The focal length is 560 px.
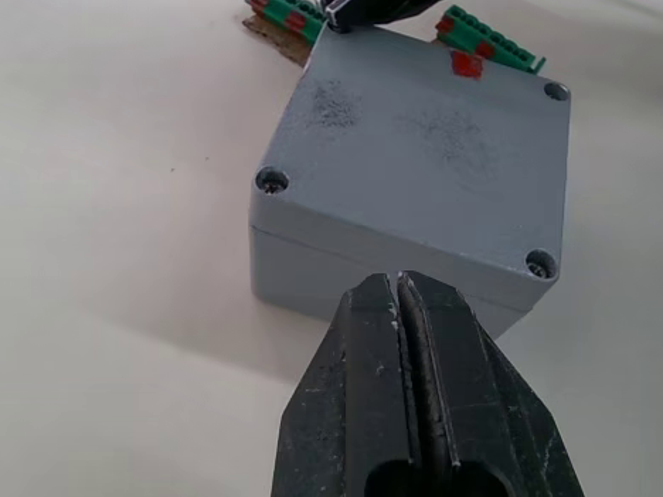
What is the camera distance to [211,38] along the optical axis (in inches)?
8.47

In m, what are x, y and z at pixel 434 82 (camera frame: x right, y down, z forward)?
(0.027, -0.044, 0.146)

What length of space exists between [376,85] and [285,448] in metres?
0.103

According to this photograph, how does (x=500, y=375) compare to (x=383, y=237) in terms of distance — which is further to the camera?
(x=383, y=237)

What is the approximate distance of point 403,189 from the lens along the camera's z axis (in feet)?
0.415

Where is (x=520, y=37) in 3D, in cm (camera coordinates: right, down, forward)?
(7.9, -8.9, 23.1)

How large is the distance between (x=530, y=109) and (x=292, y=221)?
0.073m

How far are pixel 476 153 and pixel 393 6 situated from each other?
0.059 meters

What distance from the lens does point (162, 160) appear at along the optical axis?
18.1cm

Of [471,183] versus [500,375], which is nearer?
[500,375]

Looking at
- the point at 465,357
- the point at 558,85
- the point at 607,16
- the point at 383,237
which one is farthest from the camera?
the point at 607,16

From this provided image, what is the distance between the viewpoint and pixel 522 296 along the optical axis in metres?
0.125

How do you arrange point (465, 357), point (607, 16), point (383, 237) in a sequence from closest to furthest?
point (465, 357) → point (383, 237) → point (607, 16)

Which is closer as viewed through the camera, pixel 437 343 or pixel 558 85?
pixel 437 343

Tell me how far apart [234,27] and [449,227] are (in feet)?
0.468

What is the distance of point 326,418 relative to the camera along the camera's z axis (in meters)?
0.064

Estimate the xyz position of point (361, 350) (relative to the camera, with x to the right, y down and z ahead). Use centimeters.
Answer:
(0.4, 1.3, 7.0)

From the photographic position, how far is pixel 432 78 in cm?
14.6

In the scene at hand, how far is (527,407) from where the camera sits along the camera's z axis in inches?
2.54

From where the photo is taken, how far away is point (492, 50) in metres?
0.198

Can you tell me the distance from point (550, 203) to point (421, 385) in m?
0.081

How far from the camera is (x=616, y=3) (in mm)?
258

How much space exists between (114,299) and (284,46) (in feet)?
0.382
